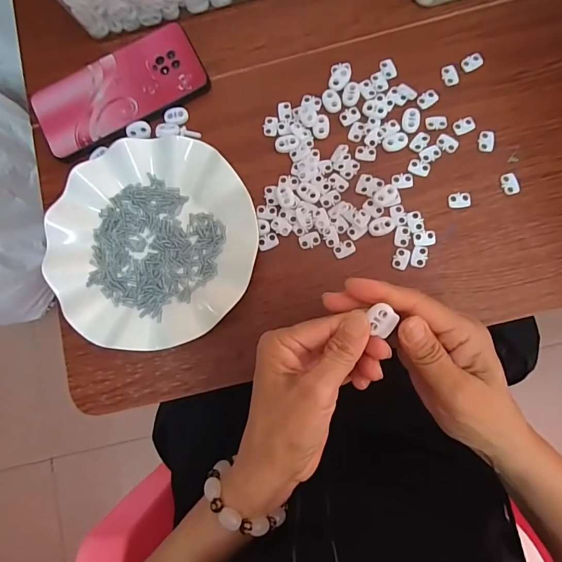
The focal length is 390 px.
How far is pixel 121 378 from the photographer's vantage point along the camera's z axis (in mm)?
346

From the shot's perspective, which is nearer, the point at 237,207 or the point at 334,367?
the point at 334,367

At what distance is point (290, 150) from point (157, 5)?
18.8cm

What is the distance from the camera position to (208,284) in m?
0.34

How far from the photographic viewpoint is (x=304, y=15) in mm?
384

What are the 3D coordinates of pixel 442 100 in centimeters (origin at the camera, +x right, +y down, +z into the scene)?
(14.9, -16.6, 35.7)

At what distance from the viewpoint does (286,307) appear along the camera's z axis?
1.134 ft

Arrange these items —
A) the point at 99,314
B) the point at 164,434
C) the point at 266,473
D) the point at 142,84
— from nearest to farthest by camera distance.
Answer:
1. the point at 266,473
2. the point at 99,314
3. the point at 142,84
4. the point at 164,434

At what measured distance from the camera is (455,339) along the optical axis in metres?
0.25

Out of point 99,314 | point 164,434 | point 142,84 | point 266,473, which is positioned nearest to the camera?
point 266,473

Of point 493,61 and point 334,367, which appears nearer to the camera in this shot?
point 334,367

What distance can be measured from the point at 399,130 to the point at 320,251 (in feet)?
0.43

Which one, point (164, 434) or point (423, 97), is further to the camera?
point (164, 434)

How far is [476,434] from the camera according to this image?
241 millimetres

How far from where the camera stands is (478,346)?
9.51 inches

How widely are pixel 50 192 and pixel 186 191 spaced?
13.8 centimetres

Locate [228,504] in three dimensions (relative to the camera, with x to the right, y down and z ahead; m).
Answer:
(-0.032, 0.136, 0.235)

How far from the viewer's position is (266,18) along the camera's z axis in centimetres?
38.8

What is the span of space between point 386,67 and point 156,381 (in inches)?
14.15

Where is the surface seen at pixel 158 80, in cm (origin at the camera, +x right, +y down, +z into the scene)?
(-11.7, -19.1, 36.9)

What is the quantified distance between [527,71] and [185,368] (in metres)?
0.41

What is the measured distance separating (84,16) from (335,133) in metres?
0.26

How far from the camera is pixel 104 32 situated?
0.38m
